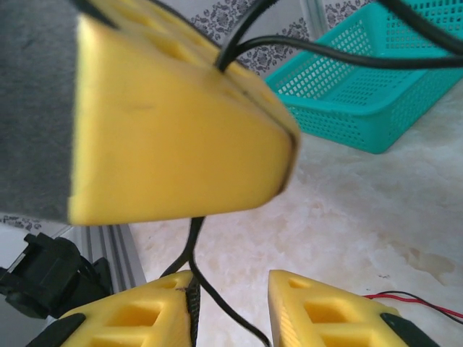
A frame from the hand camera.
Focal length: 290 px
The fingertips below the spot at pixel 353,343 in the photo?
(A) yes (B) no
(B)
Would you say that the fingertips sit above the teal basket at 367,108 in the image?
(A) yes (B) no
(B)
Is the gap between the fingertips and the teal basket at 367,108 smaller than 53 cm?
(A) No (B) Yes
(B)
